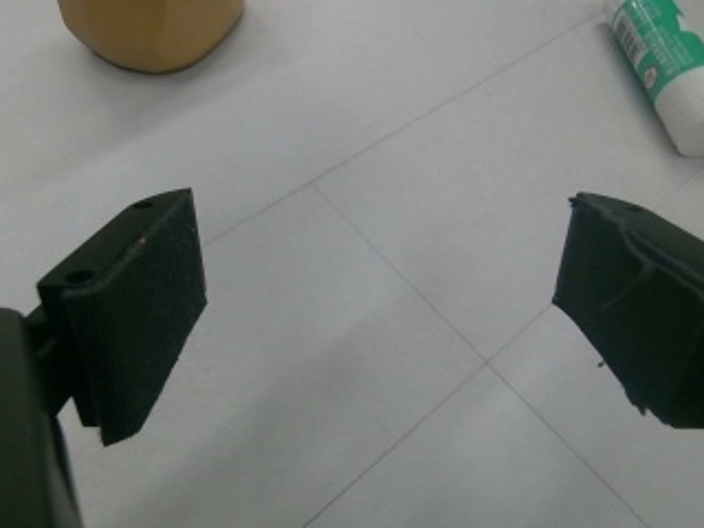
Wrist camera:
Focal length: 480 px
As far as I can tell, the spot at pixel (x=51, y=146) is 18.9 cm from the camera.
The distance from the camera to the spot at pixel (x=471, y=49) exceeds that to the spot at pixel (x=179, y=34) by 3.3 cm.
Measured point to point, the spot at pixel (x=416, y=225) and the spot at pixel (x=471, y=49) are 11.1 cm apart.
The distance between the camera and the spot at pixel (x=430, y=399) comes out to 14.2 cm.
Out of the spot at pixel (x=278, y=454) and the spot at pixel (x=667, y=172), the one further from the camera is the spot at pixel (x=667, y=172).
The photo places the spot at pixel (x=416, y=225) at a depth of 17.5 cm.
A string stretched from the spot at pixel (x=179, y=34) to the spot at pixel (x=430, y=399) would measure 17.5 cm.
